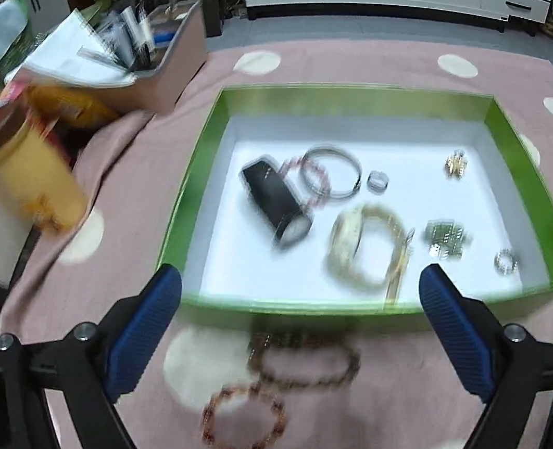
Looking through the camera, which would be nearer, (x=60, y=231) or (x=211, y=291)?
(x=211, y=291)

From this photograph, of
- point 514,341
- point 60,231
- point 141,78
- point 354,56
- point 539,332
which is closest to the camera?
point 514,341

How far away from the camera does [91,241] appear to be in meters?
0.282

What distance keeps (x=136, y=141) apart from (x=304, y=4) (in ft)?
5.405

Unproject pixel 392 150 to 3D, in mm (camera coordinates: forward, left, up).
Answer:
(313, -121, 76)

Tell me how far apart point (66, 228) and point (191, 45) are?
1.000 ft

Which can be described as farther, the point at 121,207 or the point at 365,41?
the point at 365,41

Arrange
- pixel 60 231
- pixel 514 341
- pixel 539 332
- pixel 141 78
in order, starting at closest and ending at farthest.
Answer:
pixel 514 341, pixel 539 332, pixel 60 231, pixel 141 78

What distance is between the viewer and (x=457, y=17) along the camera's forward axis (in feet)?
4.712

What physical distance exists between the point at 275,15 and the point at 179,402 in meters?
1.926

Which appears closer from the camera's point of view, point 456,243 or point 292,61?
point 456,243

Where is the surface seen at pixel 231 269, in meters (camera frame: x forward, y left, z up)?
(0.256, 0.036, -0.037)

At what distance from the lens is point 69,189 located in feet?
0.914

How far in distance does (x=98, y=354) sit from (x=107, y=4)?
338.5 centimetres

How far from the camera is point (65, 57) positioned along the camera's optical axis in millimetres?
323

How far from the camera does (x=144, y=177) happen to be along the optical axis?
0.326 m

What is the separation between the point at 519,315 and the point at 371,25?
5.736 ft

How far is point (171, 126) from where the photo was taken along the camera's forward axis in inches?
14.61

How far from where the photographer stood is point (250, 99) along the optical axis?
288 mm

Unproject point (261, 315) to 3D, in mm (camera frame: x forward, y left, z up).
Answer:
(171, 9, -50)

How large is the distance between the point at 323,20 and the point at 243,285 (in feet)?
5.770

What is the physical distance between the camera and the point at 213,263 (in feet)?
0.854

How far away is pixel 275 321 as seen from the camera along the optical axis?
182mm
